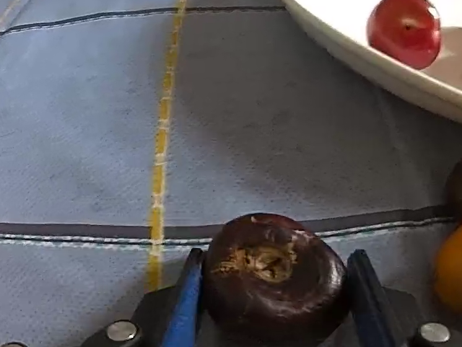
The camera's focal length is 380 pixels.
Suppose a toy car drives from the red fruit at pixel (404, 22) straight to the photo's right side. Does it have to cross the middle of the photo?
no
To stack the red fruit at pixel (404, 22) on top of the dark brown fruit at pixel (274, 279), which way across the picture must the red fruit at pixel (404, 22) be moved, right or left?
left
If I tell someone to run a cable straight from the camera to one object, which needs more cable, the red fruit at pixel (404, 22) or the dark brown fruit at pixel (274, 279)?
the red fruit
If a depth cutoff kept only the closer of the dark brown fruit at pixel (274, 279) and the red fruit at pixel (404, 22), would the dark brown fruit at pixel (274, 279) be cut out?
no
